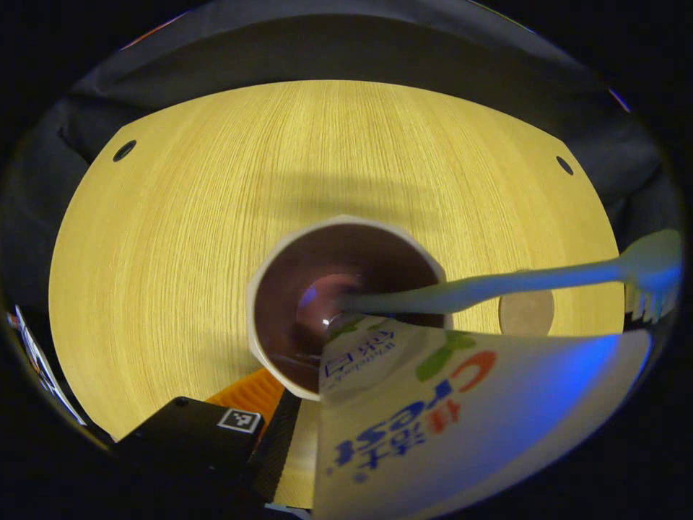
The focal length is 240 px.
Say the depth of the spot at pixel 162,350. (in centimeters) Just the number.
15.4
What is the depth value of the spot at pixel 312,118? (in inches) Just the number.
9.5
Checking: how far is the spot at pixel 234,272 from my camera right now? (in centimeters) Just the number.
18.1
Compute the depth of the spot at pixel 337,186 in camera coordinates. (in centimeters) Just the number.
21.4
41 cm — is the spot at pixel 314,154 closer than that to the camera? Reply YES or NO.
YES
